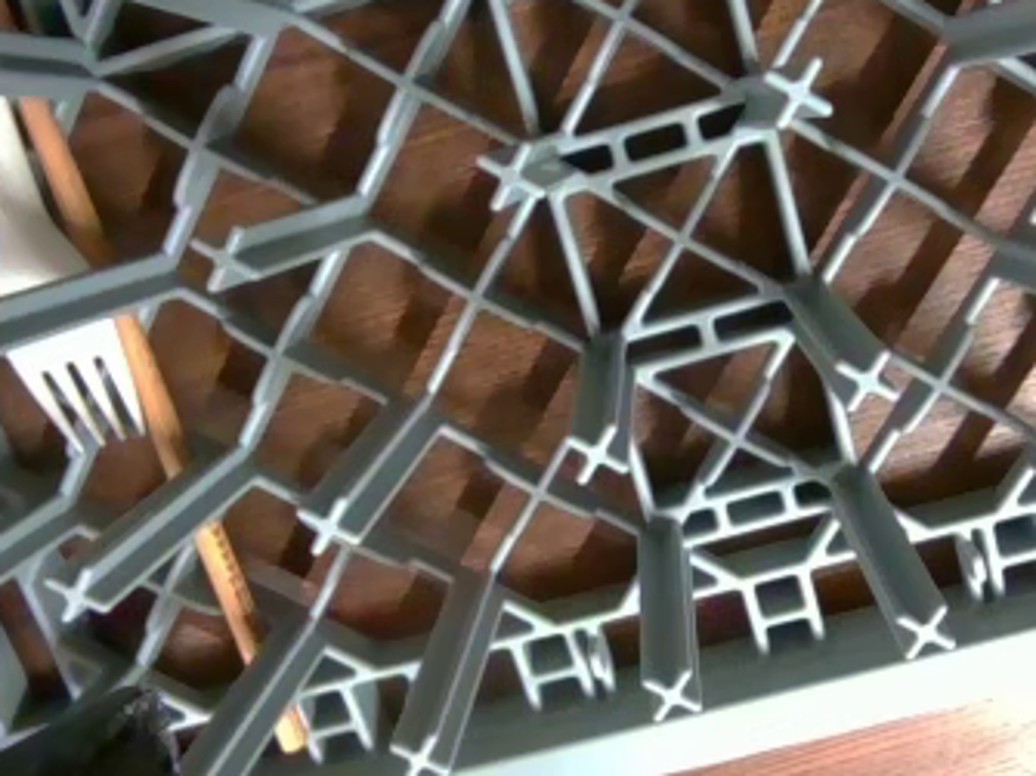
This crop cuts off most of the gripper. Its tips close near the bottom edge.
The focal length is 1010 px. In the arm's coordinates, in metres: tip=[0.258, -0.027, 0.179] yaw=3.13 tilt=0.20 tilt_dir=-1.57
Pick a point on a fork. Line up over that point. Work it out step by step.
Fork: pixel (72, 366)
Going straight down, the gripper lands at: (643, 375)
Gap right in the picture ~ -0.141 m
Gap up in the picture ~ 0.002 m
Picture right, in the arm's axes = (cos(yaw), sin(yaw)) = (cos(3.13), sin(3.13)) = (-1.000, 0.012)
Picture up, in the arm's axes = (-sin(yaw), cos(yaw)) = (-0.012, -1.000)
Move = gap right * picture right + gap up * picture up = -0.141 * (-1.000, 0.012) + 0.002 * (-0.012, -1.000) = (0.141, -0.004) m
New position = tip + move = (0.258, -0.027) + (0.141, -0.004) = (0.399, -0.031) m
Distance to move = sqrt(0.141**2 + (-0.004)**2) = 0.141 m
Already lined up (within 0.02 m)? 0.141 >= 0.02, so no
